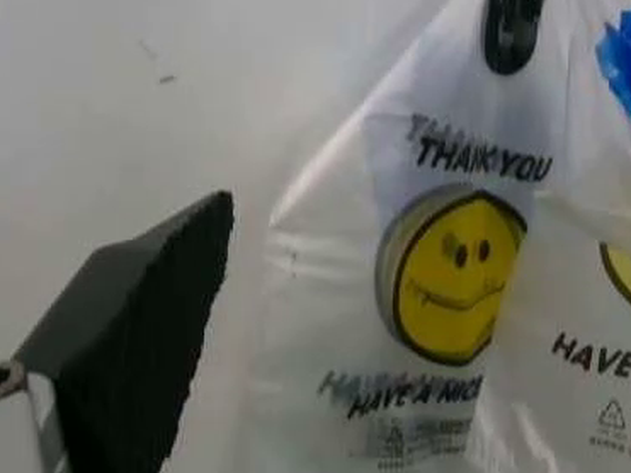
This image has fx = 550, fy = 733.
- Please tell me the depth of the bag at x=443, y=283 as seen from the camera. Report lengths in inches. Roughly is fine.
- Around 18 in.
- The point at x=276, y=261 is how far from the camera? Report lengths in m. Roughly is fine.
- I'd say 0.42 m.
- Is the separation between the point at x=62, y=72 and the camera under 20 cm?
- No
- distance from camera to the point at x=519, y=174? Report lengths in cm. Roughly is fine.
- Looks like 46 cm.
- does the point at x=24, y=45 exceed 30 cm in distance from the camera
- Yes
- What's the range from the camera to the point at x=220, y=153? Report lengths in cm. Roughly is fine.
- Depth: 44 cm.
